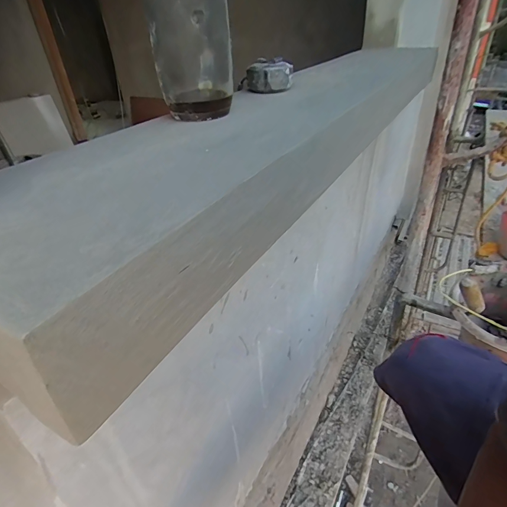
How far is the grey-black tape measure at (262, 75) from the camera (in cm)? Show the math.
Opposite edges: (238, 84), (291, 84)
Actual size ≈ 7.4 cm
Size in the image = 291 − 238 = 53 px
Focal length ≈ 340 px
Distance from the camera = focal length × actual size ÷ size in the image = 340 × 7.4 ÷ 53 = 47.5 cm
